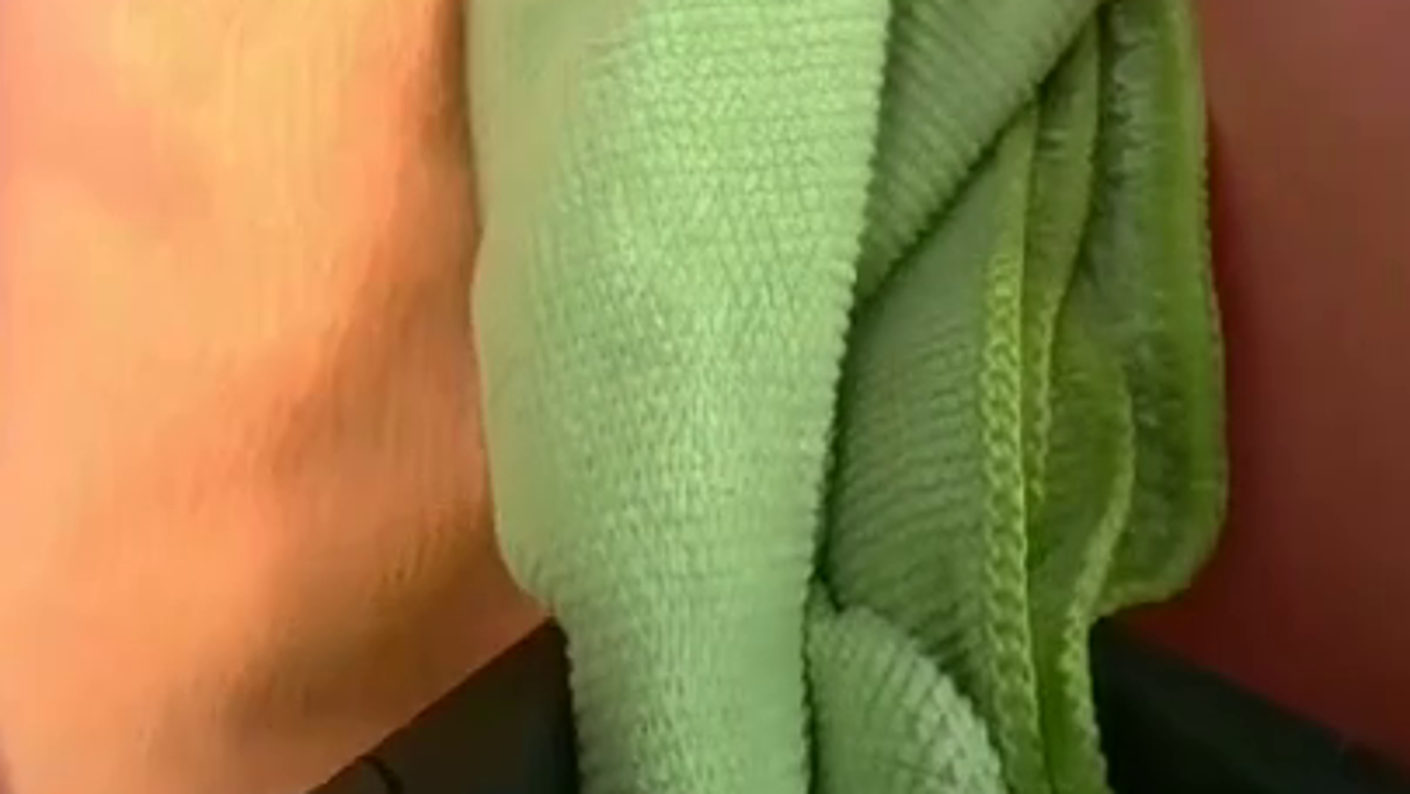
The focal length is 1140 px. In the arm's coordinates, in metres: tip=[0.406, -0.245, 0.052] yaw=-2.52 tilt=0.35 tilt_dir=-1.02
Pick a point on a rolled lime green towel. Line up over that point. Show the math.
Rolled lime green towel: pixel (816, 360)
Spot straight below the gripper: (848, 655)
Offset right in the picture ≈ -0.005 m
Offset up in the picture ≈ 0.027 m
Picture right, in the arm's axes = (cos(yaw), sin(yaw)) = (cos(-2.52), sin(-2.52)) = (-0.813, -0.582)
Picture up, in the arm's axes = (-sin(yaw), cos(yaw)) = (0.582, -0.813)
Move = offset right · picture right + offset up · picture up = -0.005 · (-0.813, -0.582) + 0.027 · (0.582, -0.813) = (0.020, -0.019) m
Goal = tip + move = (0.406, -0.245) + (0.020, -0.019) = (0.426, -0.264) m
Length of the move = √(0.020² + (-0.019)²) = 0.028 m
Lined up to begin with (within 0.02 m)? 0.028 ≥ 0.02, so no
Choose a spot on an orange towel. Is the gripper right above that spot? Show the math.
Orange towel: pixel (189, 360)
Spot straight below the gripper: (848, 655)
Offset right in the picture ≈ -0.064 m
Offset up in the picture ≈ 0.029 m
Picture right, in the arm's axes = (cos(yaw), sin(yaw)) = (cos(-2.52), sin(-2.52)) = (-0.813, -0.582)
Picture up, in the arm's axes = (-sin(yaw), cos(yaw)) = (0.582, -0.813)
Move = offset right · picture right + offset up · picture up = -0.064 · (-0.813, -0.582) + 0.029 · (0.582, -0.813) = (0.069, 0.014) m
Goal = tip + move = (0.406, -0.245) + (0.069, 0.014) = (0.475, -0.231) m
Length of the move = √(0.069² + 0.014²) = 0.070 m
Lined up (within 0.02 m)? 0.070 ≥ 0.02, so no
